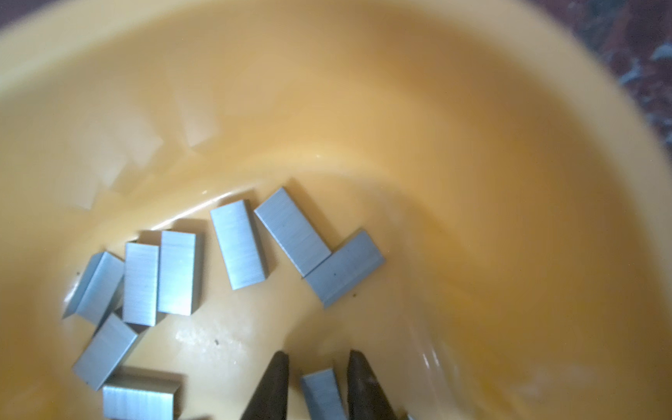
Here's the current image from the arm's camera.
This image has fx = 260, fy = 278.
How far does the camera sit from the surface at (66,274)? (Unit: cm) Its depth is about 8.6 cm.
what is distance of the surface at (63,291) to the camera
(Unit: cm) Somewhere near 8.7 cm.
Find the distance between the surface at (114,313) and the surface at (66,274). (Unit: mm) They're about 21 mm apart.
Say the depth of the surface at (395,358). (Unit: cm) It's 9.7 cm away.
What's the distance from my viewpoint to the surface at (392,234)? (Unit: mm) 94 mm.
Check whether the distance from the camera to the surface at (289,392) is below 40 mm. no
